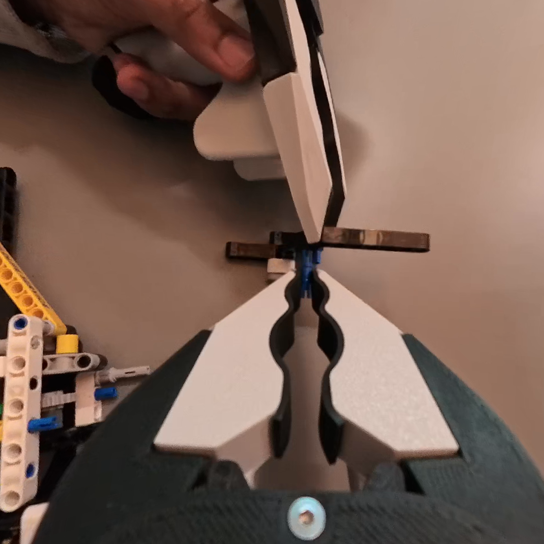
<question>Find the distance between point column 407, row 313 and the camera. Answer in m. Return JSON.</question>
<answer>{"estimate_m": 0.176}</answer>
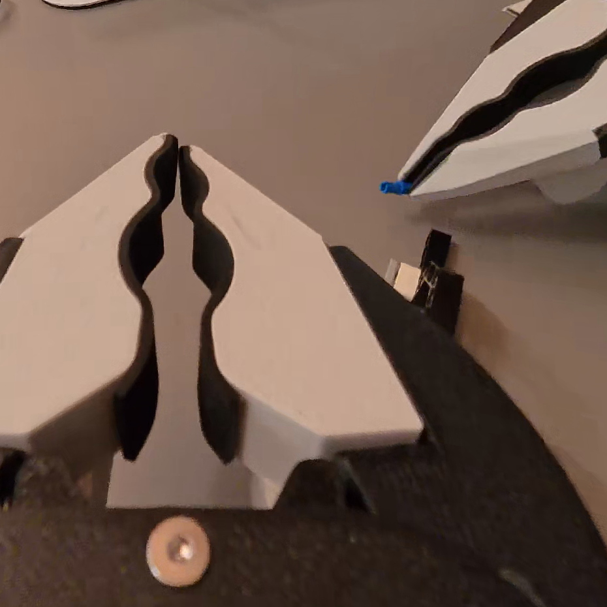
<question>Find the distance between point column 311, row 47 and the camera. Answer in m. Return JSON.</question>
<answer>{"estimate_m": 0.318}</answer>
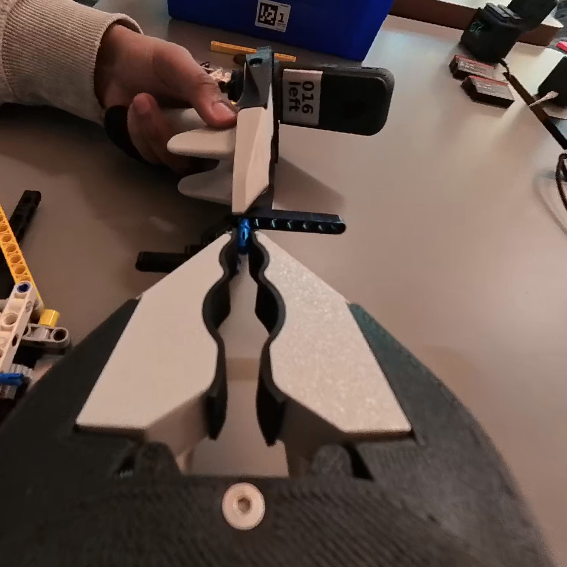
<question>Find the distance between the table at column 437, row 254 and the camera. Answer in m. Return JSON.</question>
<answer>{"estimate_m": 0.285}</answer>
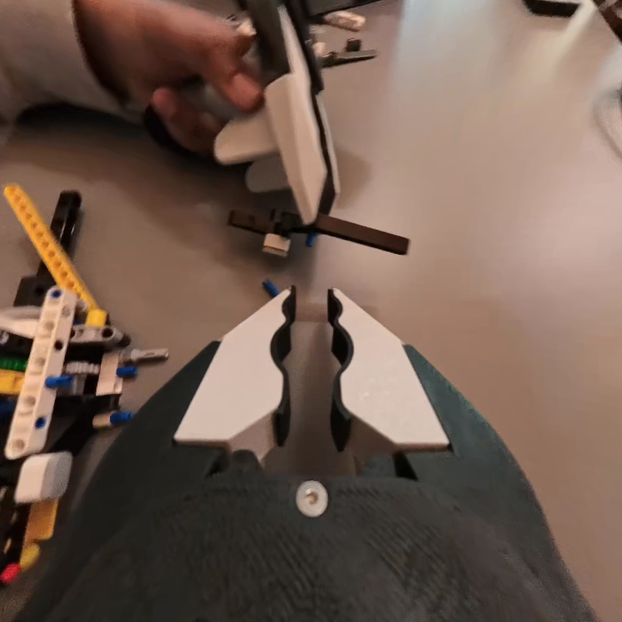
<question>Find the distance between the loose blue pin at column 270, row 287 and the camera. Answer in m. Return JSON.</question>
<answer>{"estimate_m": 0.169}</answer>
